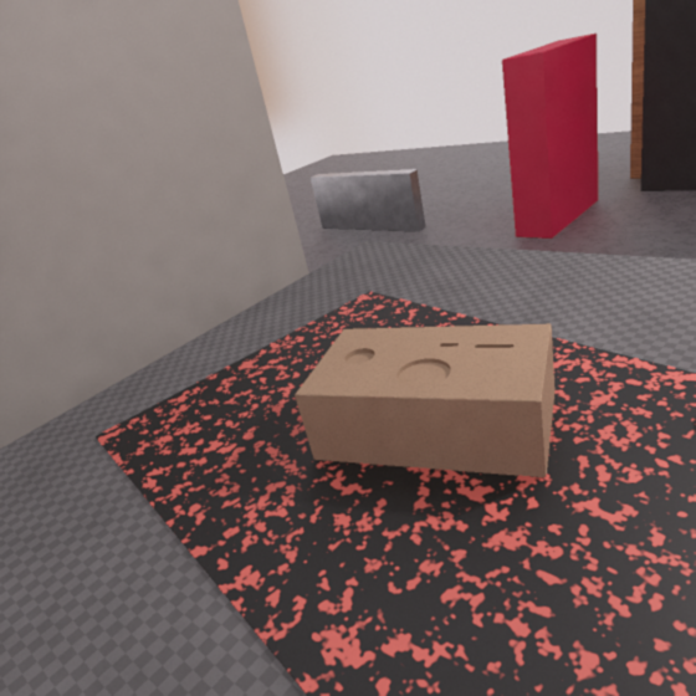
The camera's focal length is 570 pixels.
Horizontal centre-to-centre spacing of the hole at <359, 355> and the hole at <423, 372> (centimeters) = 6
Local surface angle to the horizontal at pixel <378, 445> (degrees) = 90
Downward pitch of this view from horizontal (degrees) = 27
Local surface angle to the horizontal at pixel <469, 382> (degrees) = 0
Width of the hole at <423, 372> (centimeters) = 4
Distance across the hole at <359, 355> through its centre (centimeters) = 2
